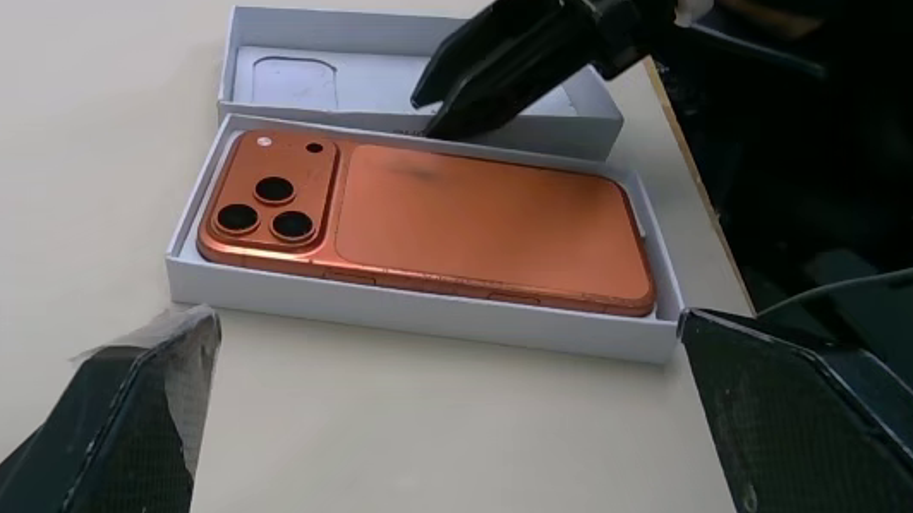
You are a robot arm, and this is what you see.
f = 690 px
### Before I go further, how long is the shallow white cardboard box at column 198, row 280 in meters? No need to be exact. Leave out the unit.
0.18

### How much is the distance from the orange-copper phone at column 304, row 203 to the shallow white cardboard box at column 198, row 280 in meters? No need to be exact. Leave out the unit.
0.05

